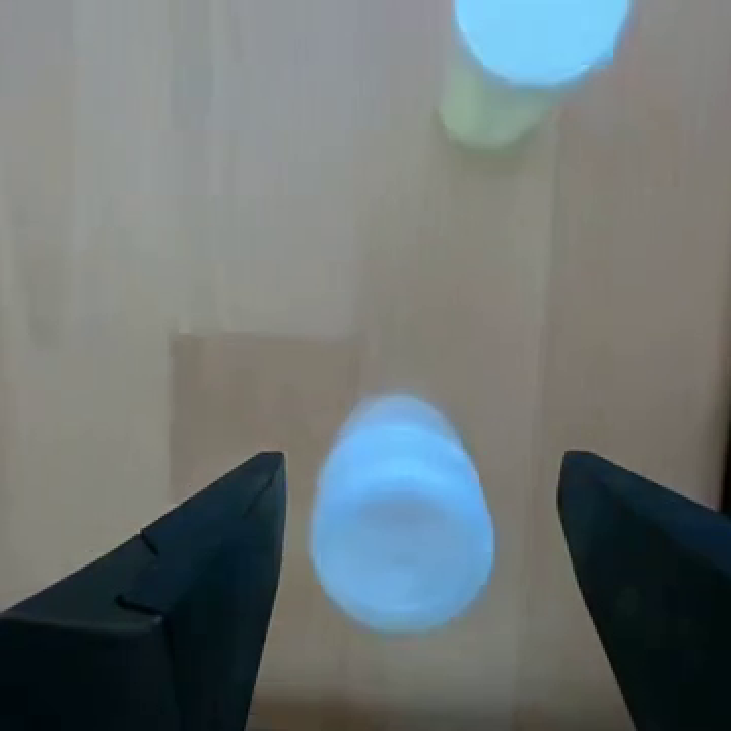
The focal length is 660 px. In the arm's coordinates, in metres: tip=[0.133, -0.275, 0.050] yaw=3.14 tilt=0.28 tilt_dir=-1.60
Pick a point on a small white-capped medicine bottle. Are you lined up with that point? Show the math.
Small white-capped medicine bottle: pixel (403, 533)
Spot straight below the gripper: (420, 485)
Error right in the picture: about -0.003 m
Error up in the picture: about -0.007 m
Picture right, in the arm's axes = (cos(yaw), sin(yaw)) = (cos(3.14), sin(3.14)) = (-1.000, 0.002)
Picture up, in the arm's axes = (-sin(yaw), cos(yaw)) = (-0.002, -1.000)
Move = error right * picture right + error up * picture up = -0.003 * (-1.000, 0.002) + (-0.007) * (-0.002, -1.000) = (0.003, 0.007) m
New position = tip + move = (0.133, -0.275) + (0.003, 0.007) = (0.136, -0.268) m
Length of the move = sqrt(0.003^2 + 0.007^2) = 0.008 m
Lined up (within 0.02 m)? 0.008 < 0.02, so yes
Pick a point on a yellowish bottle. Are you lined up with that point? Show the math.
Yellowish bottle: pixel (510, 65)
Spot straight below the gripper: (420, 485)
Error right in the picture: about 0.014 m
Error up in the picture: about 0.065 m
Picture right, in the arm's axes = (cos(yaw), sin(yaw)) = (cos(3.14), sin(3.14)) = (-1.000, 0.002)
Picture up, in the arm's axes = (-sin(yaw), cos(yaw)) = (-0.002, -1.000)
Move = error right * picture right + error up * picture up = 0.014 * (-1.000, 0.002) + 0.065 * (-0.002, -1.000) = (-0.014, -0.065) m
New position = tip + move = (0.133, -0.275) + (-0.014, -0.065) = (0.119, -0.340) m
Length of the move = sqrt((-0.014)^2 + (-0.065)^2) = 0.066 m
Lined up (within 0.02 m)? 0.066 >= 0.02, so no
